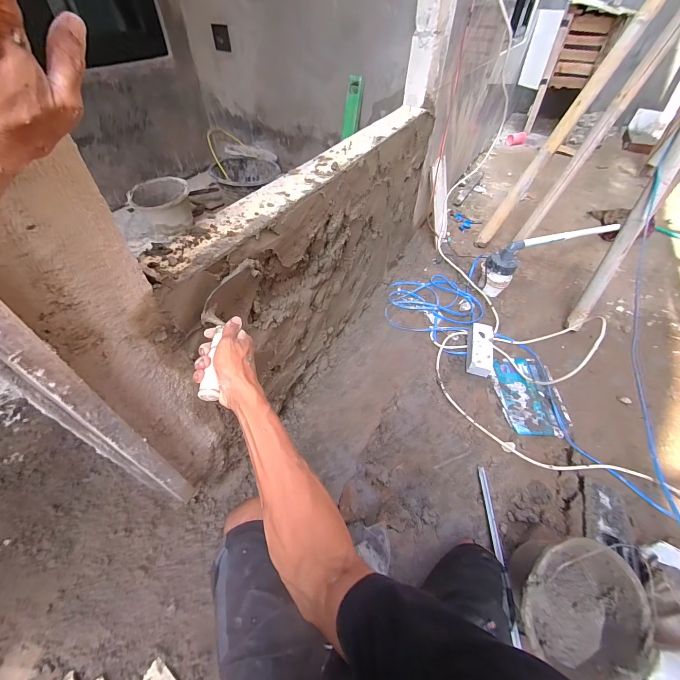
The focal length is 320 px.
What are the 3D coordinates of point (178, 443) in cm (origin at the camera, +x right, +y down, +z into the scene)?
(-29.3, 18.8, 57.3)

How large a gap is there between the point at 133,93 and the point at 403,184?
49.72 inches

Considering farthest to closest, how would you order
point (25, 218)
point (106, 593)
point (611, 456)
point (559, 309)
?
point (559, 309) > point (611, 456) > point (106, 593) > point (25, 218)

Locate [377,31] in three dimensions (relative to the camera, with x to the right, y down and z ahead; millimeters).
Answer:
(136, -1115, 1144)

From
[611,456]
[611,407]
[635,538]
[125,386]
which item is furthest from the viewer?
[611,407]

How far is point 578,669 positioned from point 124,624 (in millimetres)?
866

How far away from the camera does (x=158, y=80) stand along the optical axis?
1466 millimetres

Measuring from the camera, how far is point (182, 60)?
1.539 meters

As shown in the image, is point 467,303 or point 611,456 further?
point 467,303

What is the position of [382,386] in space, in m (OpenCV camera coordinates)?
(0.152, 0.166, 1.129)

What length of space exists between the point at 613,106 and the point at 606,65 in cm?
14.7

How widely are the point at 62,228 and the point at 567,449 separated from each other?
126.7 centimetres

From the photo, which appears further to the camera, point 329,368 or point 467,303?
point 467,303

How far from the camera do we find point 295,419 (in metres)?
0.990

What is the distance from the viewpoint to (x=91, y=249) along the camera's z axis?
1.084 feet

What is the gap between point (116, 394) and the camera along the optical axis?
16.83 inches

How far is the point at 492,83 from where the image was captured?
2.112m

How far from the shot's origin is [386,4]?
1.081 metres

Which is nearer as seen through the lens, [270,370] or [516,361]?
[270,370]

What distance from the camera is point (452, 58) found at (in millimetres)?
1129

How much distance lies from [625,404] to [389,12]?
5.160ft

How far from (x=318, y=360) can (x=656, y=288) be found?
1723 millimetres

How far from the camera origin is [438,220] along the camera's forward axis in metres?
1.655
